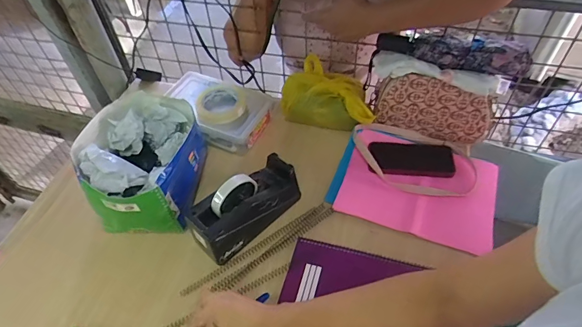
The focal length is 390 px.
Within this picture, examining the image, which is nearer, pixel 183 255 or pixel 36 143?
pixel 183 255

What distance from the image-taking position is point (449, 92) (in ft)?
2.541

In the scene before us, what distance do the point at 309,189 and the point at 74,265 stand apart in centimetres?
56.9

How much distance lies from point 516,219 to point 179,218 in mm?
942

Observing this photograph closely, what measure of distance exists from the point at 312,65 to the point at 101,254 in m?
0.595

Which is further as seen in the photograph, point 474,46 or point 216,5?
point 216,5

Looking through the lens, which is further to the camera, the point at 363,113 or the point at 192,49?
the point at 192,49

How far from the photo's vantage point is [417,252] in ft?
2.224

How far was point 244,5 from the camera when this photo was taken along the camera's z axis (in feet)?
2.813

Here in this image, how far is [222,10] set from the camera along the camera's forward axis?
863 millimetres

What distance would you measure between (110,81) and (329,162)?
24.71 inches

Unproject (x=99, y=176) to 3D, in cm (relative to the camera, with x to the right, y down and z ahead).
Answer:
(-33.1, 2.2, 67.4)

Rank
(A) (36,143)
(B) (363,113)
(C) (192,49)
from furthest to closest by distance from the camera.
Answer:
(A) (36,143) > (C) (192,49) > (B) (363,113)

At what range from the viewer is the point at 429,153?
2.665ft

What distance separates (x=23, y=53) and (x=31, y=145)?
0.636m

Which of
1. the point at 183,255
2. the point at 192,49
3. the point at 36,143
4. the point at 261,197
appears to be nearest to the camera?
the point at 261,197

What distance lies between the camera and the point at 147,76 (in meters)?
1.071

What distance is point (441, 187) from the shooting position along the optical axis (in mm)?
772

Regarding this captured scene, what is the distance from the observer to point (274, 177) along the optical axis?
0.727 metres

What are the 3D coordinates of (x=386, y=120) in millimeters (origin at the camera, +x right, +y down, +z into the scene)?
(211, -94, 858)

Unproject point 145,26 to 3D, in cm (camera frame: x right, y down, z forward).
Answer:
(-36.5, -34.3, 97.4)

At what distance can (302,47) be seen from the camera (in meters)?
0.909

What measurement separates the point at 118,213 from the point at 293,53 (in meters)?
0.534
